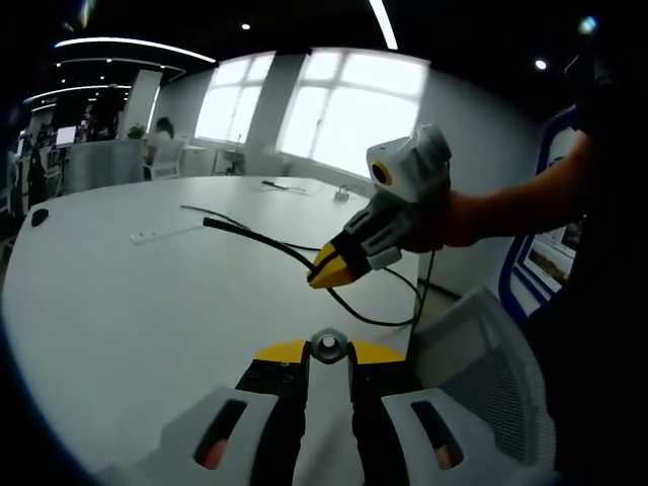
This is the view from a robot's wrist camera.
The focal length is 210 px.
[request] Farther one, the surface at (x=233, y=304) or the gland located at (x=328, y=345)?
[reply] the surface at (x=233, y=304)
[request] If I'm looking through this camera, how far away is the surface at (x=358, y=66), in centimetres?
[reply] 215.3 cm
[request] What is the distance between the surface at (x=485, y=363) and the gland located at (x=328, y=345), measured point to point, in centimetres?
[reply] 25.0 cm
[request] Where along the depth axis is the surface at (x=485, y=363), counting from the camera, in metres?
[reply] 0.199 m
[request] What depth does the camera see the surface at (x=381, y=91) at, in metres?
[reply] 2.154 m
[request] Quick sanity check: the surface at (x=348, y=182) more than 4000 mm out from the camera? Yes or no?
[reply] no
